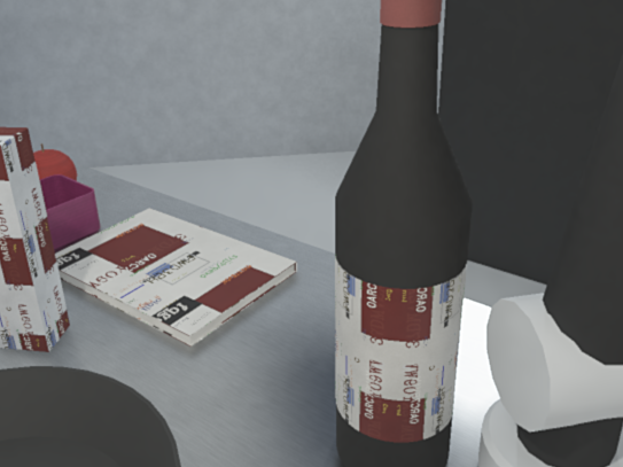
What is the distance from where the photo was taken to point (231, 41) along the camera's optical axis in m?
2.751

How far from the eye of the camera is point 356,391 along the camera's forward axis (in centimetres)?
41.2

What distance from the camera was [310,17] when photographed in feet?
8.994

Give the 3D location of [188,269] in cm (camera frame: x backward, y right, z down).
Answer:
(-65.5, -12.1, 3.5)

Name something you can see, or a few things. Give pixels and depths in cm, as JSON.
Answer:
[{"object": "book", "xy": [172, 273], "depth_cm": 64.8}, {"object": "bottle", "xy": [400, 262], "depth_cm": 35.8}, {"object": "box", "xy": [9, 235], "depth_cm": 50.8}]

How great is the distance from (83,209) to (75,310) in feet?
0.517

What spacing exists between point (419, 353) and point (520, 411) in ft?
0.216

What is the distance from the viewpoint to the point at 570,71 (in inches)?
68.82

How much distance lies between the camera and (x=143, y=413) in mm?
440

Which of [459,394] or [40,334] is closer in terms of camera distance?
[459,394]

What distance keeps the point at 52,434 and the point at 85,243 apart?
0.903 feet

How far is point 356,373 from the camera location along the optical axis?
0.406 meters

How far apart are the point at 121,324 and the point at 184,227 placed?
0.547ft

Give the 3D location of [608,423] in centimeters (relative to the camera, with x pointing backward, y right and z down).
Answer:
(-38.8, 16.4, 10.5)

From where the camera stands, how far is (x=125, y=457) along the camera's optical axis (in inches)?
17.50

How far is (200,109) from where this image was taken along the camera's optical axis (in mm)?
2871
